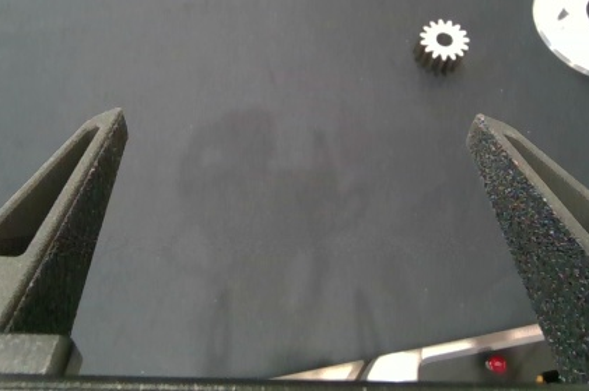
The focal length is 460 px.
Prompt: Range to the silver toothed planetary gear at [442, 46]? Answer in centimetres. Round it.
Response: I'd say 40 cm.

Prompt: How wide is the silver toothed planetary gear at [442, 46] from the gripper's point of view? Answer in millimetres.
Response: Maybe 40 mm.

